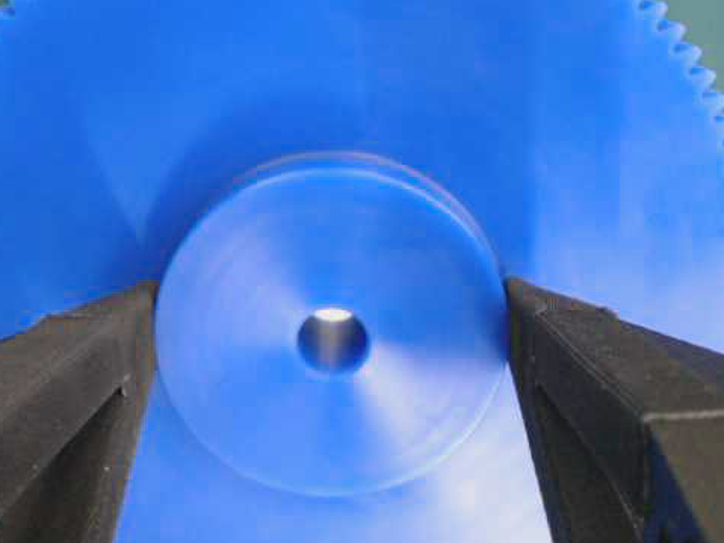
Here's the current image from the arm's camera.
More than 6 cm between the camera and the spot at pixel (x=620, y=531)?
Yes
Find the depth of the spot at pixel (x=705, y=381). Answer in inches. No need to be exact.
Approx. 4 in
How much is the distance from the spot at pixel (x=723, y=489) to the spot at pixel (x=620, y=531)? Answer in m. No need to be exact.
Approx. 0.04 m
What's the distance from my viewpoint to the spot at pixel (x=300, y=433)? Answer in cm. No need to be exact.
Approx. 17 cm
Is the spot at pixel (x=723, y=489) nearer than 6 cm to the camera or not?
No
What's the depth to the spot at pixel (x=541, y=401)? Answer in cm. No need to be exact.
Approx. 14 cm
